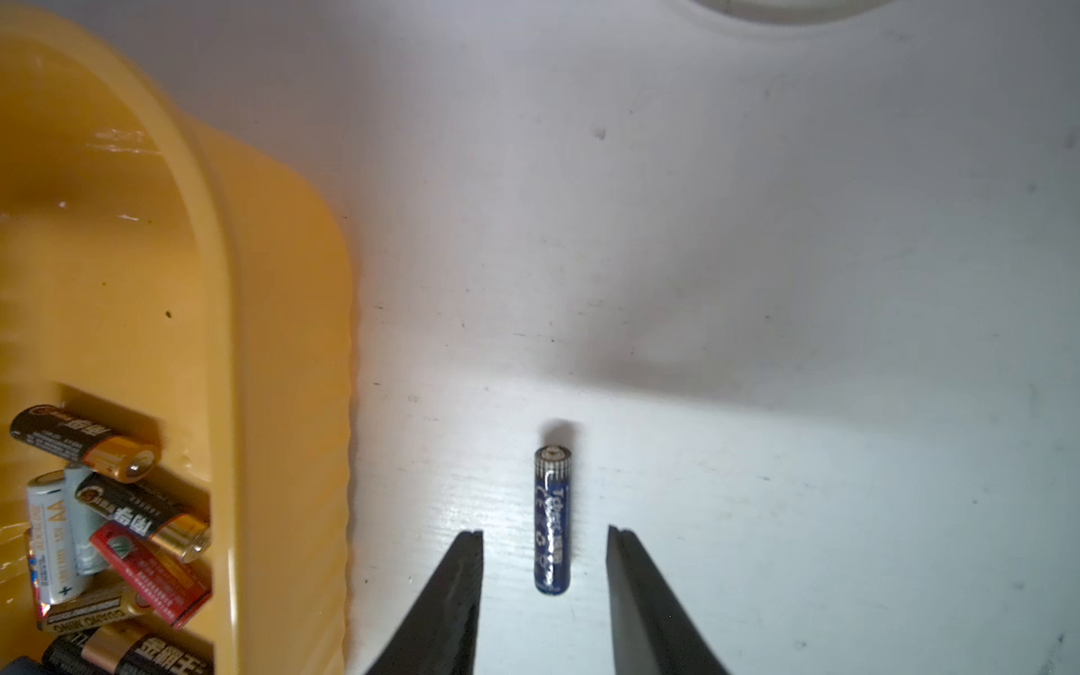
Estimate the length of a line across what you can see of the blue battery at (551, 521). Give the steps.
True size ≈ 5.0 cm
Endpoints: (551, 594), (553, 445)
Size in pixels = √((553 - 551)² + (594 - 445)²) = 149 px
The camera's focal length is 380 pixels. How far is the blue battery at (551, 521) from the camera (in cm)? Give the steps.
Depth = focal length × true size / size in pixels = 380 × 5.0 / 149 = 12.8 cm
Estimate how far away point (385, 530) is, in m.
0.149
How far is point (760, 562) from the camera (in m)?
0.137
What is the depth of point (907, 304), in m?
0.122
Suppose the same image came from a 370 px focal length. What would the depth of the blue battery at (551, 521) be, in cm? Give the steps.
Depth = focal length × true size / size in pixels = 370 × 5.0 / 149 = 12.4 cm
